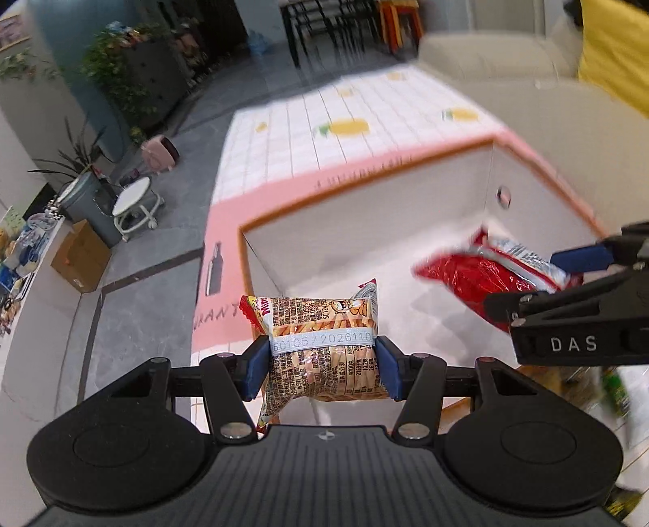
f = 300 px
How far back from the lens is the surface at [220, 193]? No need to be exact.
Approx. 0.54 meters

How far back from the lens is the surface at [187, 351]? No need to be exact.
Approx. 0.83 meters

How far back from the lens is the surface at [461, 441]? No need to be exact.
Approx. 0.05 meters

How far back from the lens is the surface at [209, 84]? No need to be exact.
Approx. 3.15 meters

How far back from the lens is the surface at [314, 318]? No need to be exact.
Approx. 0.14 meters

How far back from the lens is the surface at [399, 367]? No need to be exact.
Approx. 0.11 meters

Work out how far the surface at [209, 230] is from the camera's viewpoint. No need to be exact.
Approx. 0.48 meters

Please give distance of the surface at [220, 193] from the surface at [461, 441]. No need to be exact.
Approx. 0.57 meters

